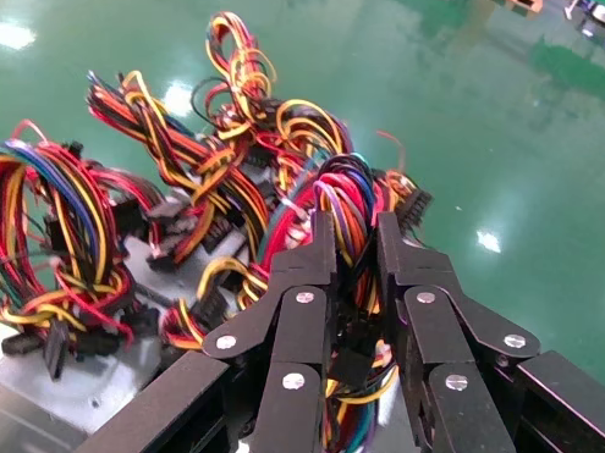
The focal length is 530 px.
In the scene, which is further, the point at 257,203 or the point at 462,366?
the point at 257,203

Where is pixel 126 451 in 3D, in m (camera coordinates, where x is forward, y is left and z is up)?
(0.077, 0.025, -0.032)

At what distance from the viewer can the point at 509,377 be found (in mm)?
95

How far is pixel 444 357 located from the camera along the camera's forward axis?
92mm

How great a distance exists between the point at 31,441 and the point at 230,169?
0.549 feet

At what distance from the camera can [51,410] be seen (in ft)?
0.813

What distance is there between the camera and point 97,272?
259 millimetres

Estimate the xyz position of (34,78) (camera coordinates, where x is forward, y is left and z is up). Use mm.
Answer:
(1831, 908, 504)

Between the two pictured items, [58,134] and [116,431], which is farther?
[58,134]

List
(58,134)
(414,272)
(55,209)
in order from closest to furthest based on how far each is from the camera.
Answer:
(414,272) → (55,209) → (58,134)

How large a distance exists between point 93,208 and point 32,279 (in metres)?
0.047

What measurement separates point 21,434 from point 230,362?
0.734 ft

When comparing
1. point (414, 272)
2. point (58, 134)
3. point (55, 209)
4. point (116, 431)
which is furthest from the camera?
point (58, 134)

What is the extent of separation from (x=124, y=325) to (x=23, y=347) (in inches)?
1.96

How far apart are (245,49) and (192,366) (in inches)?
13.19

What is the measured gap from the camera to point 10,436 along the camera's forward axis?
27.1 centimetres

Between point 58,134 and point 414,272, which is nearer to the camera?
point 414,272

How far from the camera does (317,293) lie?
0.376 feet

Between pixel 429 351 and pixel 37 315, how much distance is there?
0.710 ft

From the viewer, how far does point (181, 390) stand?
0.089 m

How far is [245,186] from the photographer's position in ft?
0.952

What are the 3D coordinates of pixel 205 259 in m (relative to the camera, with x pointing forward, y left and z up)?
(0.308, 0.055, -0.019)

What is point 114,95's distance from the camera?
0.918 ft
